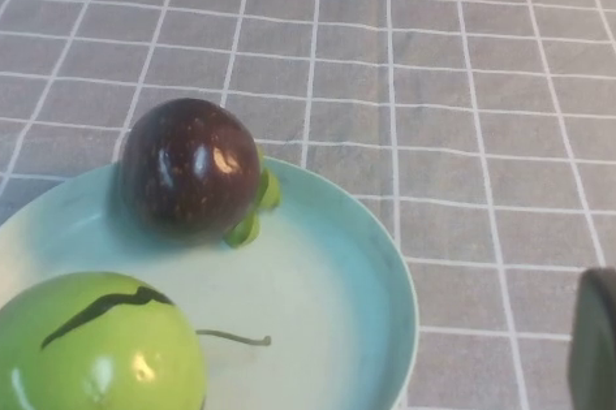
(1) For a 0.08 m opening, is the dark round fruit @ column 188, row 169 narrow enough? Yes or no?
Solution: yes
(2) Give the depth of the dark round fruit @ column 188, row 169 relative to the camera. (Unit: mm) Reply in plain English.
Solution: The dark round fruit @ column 188, row 169 is at a depth of 333 mm.
